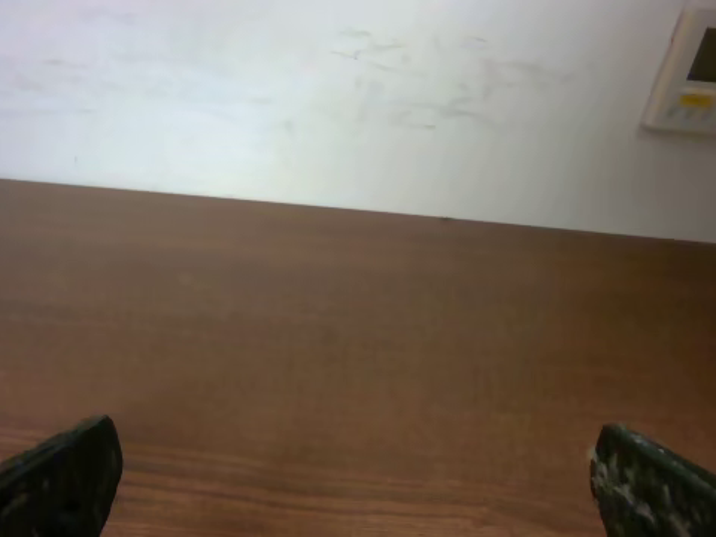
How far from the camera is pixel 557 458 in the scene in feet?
1.01

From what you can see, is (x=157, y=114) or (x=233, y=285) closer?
(x=233, y=285)

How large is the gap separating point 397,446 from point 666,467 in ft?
0.81

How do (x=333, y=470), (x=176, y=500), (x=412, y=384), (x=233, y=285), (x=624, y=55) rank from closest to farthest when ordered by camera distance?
(x=176, y=500), (x=333, y=470), (x=412, y=384), (x=233, y=285), (x=624, y=55)

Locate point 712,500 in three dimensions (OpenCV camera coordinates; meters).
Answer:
(0.048, 0.031, 0.064)

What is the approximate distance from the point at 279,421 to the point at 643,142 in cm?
53.8

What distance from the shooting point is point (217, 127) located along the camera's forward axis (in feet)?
1.91

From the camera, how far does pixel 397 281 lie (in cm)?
48.2

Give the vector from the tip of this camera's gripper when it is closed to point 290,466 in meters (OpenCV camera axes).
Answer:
(-0.040, 0.082, 0.191)

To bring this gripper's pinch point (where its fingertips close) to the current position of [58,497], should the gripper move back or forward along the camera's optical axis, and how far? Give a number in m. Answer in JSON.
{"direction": "back", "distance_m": 0.019}

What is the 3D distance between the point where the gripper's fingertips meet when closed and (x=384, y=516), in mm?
197

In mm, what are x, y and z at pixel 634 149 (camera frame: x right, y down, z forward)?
(336, -144, 582)

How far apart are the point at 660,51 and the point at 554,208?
0.669ft

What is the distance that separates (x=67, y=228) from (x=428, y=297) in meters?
0.39

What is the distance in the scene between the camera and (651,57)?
0.53 metres

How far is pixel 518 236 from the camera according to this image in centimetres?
60.4

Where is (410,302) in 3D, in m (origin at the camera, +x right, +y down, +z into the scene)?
(0.049, 0.031, 0.451)

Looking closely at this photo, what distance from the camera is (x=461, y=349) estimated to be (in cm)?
39.6

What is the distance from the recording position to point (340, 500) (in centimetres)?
27.0

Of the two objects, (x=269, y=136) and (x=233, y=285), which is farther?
(x=269, y=136)

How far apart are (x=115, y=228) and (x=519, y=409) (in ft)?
1.45

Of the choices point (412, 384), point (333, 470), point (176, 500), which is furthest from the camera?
point (412, 384)

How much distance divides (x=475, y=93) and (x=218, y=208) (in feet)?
1.09

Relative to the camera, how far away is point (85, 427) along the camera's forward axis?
0.09 metres

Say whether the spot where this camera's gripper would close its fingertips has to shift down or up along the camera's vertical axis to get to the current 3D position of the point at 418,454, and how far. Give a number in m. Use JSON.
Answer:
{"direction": "down", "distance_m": 0.081}

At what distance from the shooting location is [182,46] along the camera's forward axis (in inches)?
21.15

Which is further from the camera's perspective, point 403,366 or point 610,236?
point 610,236
